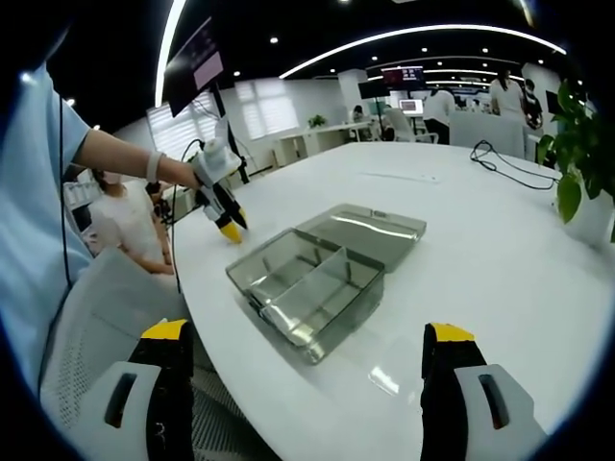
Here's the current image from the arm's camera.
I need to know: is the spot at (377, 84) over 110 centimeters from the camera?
Yep.
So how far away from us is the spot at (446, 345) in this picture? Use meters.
About 0.07 meters from the camera.
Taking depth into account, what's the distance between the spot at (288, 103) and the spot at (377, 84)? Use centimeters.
I get 288 centimeters.
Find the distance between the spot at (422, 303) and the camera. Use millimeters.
About 185 millimeters from the camera.
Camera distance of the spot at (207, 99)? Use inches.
I'd say 141 inches.
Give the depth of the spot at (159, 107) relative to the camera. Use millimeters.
Estimated at 3036 millimeters.
